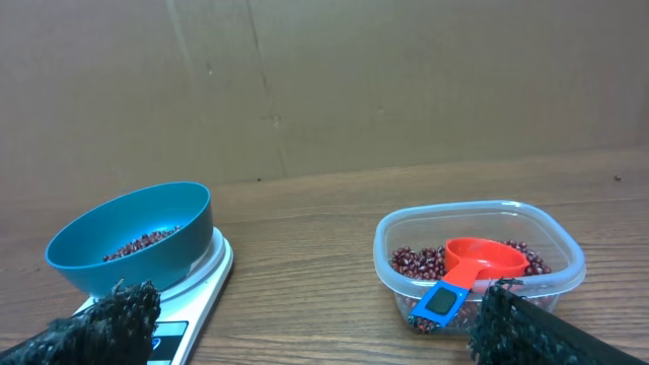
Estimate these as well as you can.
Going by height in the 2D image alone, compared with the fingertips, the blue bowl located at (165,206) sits higher.
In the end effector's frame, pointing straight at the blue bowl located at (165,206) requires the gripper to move down.
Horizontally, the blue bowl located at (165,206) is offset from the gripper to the left.
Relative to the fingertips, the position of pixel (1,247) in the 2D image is higher.
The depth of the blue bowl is 44.2 cm.
